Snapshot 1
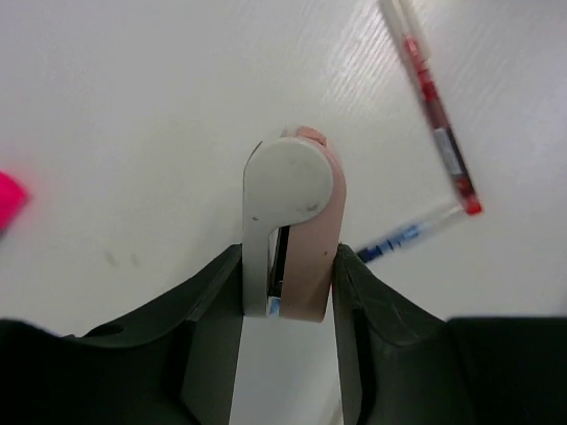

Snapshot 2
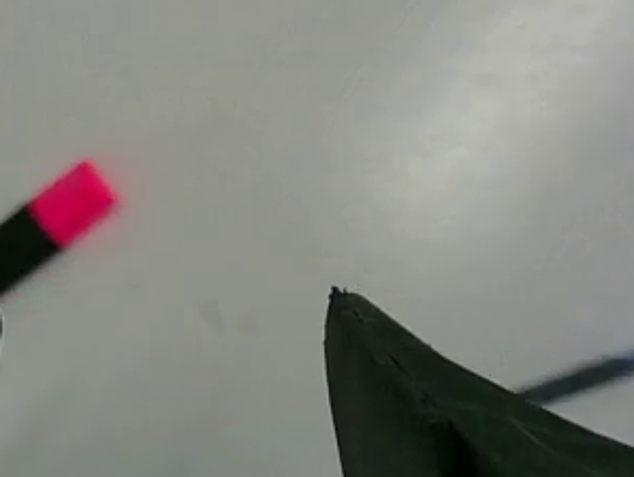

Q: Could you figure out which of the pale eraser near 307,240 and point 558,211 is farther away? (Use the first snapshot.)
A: Point 558,211.
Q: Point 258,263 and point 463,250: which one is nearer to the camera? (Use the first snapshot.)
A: Point 258,263.
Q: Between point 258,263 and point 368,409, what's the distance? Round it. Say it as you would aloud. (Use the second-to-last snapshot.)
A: Seven centimetres.
